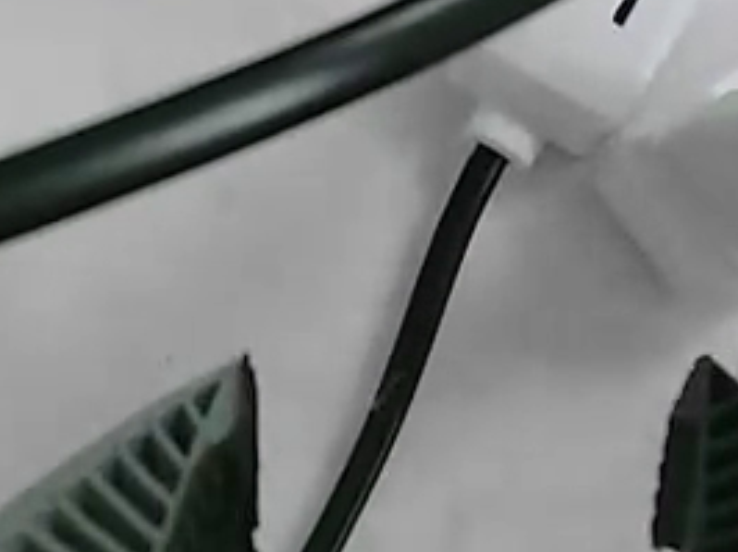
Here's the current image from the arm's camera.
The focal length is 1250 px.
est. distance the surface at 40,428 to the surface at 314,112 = 118 mm
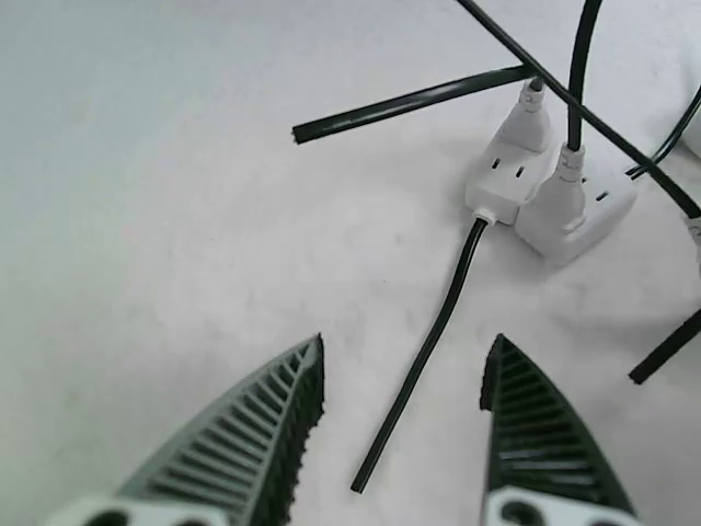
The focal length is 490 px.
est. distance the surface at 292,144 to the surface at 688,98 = 231 mm
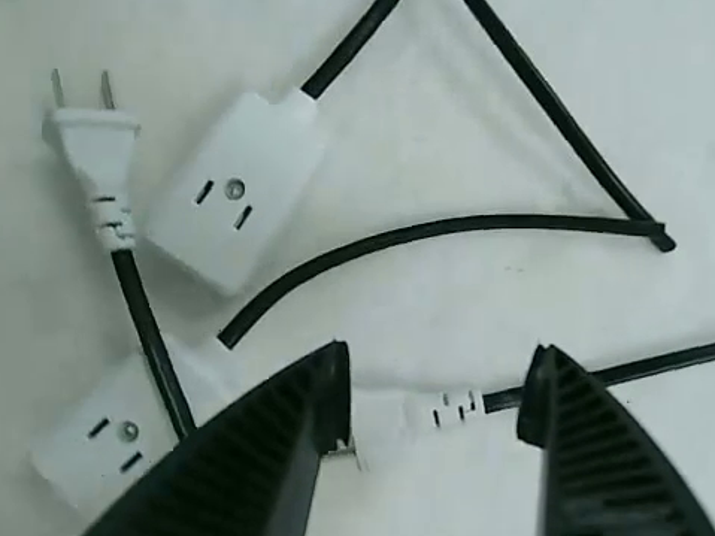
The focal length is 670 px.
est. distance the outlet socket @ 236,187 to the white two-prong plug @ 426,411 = 80 mm
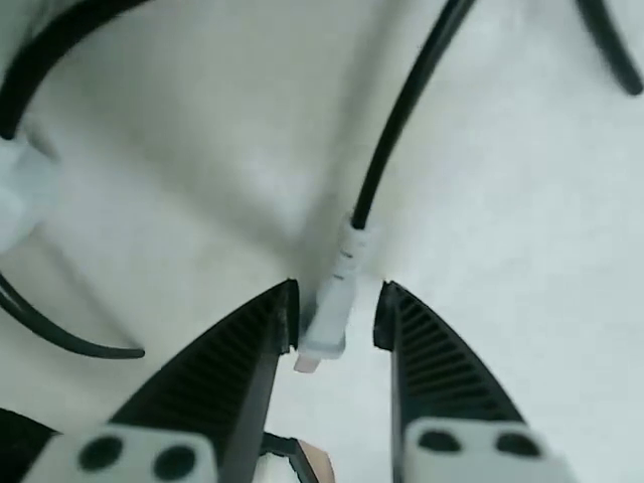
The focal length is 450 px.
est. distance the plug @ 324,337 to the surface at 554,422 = 101 mm
